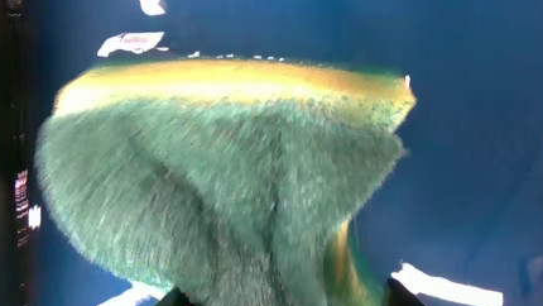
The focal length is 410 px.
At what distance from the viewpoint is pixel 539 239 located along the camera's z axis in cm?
11.2

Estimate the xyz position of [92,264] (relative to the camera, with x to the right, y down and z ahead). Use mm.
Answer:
(-51, 32, 119)

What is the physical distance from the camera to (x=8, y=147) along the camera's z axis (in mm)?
100

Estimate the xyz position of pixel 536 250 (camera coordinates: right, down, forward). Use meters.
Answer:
(0.077, 0.028, 0.114)

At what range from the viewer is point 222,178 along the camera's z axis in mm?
83

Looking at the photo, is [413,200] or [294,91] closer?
[294,91]

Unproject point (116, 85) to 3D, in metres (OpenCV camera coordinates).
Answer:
(-0.031, -0.014, 0.085)

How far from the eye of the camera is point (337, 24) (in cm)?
9.3

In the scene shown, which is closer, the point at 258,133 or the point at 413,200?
the point at 258,133

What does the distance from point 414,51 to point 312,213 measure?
0.148ft

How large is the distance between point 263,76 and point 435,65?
0.136ft

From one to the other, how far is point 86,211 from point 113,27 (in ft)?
0.14

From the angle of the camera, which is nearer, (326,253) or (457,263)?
(326,253)

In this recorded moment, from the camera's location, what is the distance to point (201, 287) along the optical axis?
0.287ft

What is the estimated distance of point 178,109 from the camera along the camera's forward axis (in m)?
0.08

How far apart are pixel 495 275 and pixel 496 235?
0.046 ft

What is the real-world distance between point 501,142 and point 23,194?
4.86 inches

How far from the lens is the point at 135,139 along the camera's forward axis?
82 mm

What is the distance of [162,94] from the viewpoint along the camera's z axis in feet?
0.27

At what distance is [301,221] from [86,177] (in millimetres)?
44

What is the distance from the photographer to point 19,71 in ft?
0.32
